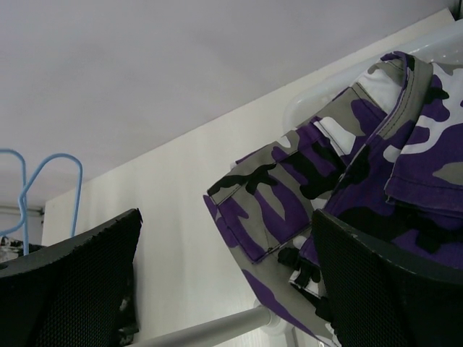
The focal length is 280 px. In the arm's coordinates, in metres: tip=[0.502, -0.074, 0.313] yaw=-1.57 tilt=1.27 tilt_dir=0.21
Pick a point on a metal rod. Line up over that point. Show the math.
Metal rod: at (213, 332)
Going straight down, the gripper lands at: (349, 251)
Error right in the picture ≈ -0.106 m
Error up in the picture ≈ -0.085 m
Picture right, in the arm's axes = (cos(yaw), sin(yaw)) = (cos(-1.57), sin(-1.57)) = (0.001, -1.000)
Picture up, in the arm's axes = (-sin(yaw), cos(yaw)) = (1.000, 0.001)
Move = error right × picture right + error up × picture up = -0.106 × (0.001, -1.000) + (-0.085) × (1.000, 0.001) = (-0.085, 0.106) m
Goal = tip + move = (0.502, -0.074) + (-0.085, 0.106) = (0.417, 0.032) m
Length of the move = √((-0.085)² + 0.106²) = 0.136 m
Lined up before the move (within 0.02 m)? 0.136 ≥ 0.02, so no
